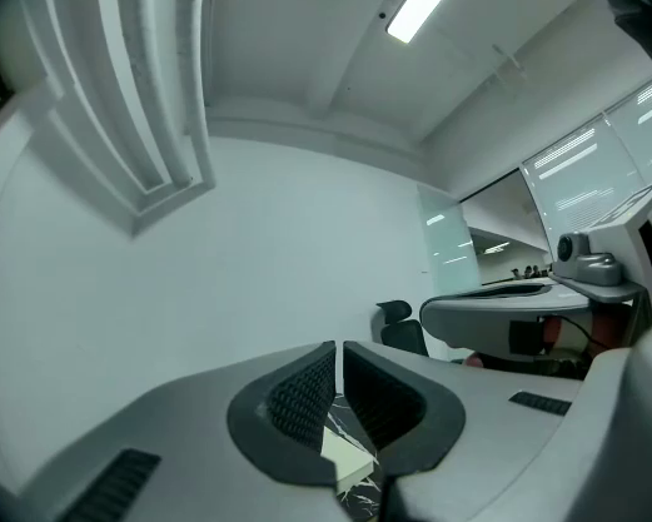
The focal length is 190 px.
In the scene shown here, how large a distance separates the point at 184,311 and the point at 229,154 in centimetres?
133.0

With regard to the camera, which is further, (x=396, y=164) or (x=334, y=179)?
(x=396, y=164)

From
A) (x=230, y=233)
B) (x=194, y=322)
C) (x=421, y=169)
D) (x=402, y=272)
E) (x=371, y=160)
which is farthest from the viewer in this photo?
(x=421, y=169)

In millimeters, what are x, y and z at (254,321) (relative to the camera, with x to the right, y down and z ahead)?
(-469, 396, 1186)

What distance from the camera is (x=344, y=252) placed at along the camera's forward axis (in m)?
1.542

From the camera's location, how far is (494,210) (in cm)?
317.5

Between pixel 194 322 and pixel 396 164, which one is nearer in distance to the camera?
pixel 194 322

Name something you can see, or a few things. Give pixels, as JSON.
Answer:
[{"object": "slab", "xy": [343, 447]}]

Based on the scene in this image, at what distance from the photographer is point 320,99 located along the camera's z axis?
6.353 ft

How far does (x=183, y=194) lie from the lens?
1.238 meters

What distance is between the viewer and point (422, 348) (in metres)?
1.301

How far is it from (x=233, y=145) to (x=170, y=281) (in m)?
1.279

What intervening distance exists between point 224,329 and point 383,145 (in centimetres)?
285.9

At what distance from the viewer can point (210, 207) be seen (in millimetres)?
1289

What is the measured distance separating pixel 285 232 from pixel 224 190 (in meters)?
0.603

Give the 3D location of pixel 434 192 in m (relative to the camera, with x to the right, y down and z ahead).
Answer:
(1.451, -0.918, 2.210)

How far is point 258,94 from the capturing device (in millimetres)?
1849

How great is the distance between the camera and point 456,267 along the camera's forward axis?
1949 mm
